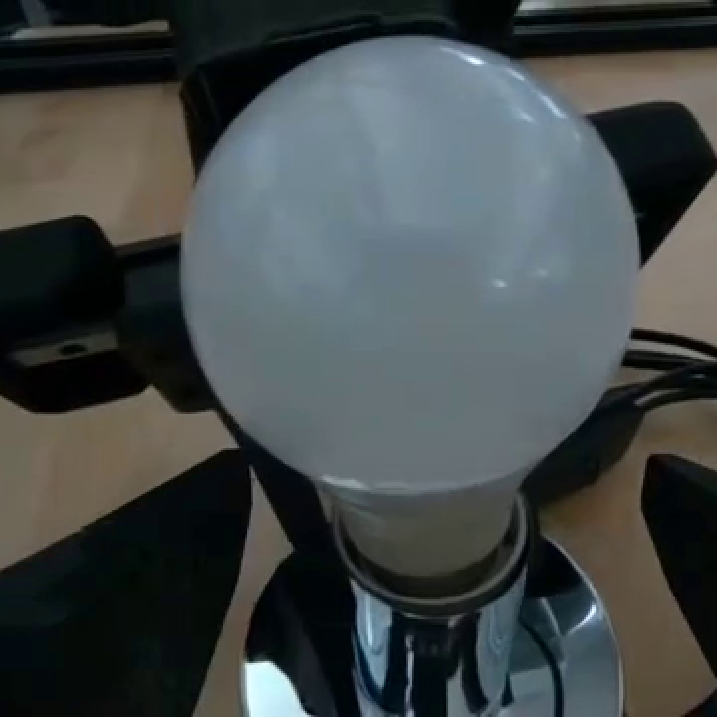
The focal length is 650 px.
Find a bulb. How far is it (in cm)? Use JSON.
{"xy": [411, 247], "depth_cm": 6.6}
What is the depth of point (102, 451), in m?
0.243
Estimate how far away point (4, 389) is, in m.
0.166
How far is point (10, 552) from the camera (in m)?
0.211
